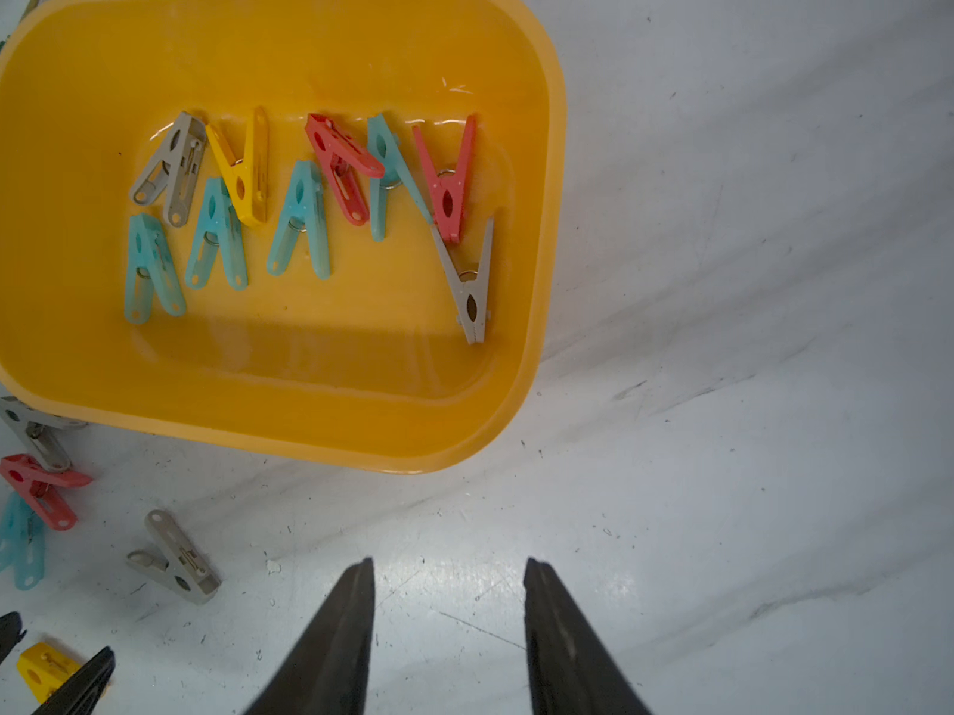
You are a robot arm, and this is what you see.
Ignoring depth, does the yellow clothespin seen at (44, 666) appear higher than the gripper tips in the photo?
no

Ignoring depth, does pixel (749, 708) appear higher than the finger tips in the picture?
no

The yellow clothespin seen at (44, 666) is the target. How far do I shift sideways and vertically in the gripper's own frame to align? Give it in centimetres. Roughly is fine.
24 centimetres to the left / 17 centimetres down

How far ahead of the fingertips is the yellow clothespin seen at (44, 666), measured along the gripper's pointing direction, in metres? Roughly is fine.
around 0.07 metres

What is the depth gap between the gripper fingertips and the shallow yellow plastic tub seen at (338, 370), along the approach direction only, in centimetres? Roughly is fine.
around 12 centimetres

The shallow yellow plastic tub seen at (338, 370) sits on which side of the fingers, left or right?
left

